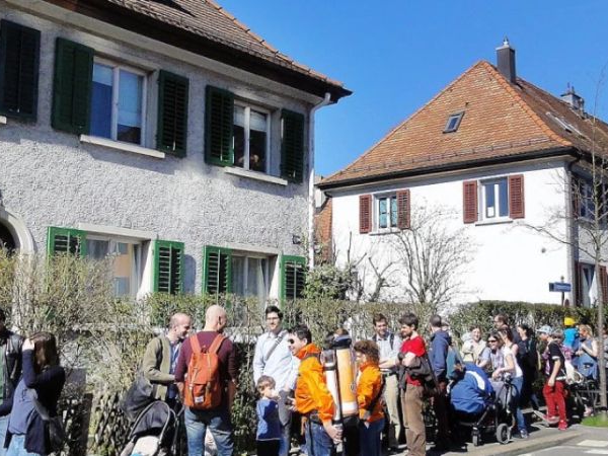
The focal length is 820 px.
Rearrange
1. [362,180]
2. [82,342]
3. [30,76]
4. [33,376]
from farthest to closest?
[362,180], [30,76], [82,342], [33,376]

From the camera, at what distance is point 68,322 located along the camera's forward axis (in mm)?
9392

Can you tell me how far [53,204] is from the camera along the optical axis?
41.9ft

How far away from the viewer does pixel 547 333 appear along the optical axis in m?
16.1

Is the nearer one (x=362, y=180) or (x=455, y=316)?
(x=455, y=316)

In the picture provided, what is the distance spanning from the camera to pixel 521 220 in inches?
1051

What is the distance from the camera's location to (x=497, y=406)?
11.9 m

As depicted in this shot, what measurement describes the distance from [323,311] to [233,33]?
7.36m

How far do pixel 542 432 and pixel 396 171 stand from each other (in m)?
17.2

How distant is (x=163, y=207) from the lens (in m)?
14.5

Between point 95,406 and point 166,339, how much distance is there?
1684 millimetres

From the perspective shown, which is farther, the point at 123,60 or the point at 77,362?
the point at 123,60

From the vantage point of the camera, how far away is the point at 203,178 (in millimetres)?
15242

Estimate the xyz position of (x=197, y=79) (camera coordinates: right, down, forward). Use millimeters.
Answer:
(-1994, -2769, 15340)

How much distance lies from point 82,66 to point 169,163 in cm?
233

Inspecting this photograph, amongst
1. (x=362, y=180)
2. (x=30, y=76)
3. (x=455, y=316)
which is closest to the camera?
(x=30, y=76)

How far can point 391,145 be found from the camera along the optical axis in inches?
1267

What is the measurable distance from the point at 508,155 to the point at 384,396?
17.1 meters

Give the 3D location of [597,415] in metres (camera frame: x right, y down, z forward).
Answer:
(5.04, 3.23, 14.31)

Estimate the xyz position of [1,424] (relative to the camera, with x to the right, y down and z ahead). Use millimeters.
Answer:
(-2613, 1694, 7066)

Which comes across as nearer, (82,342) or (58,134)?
(82,342)

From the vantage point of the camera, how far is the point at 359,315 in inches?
501

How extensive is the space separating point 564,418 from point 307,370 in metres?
7.72
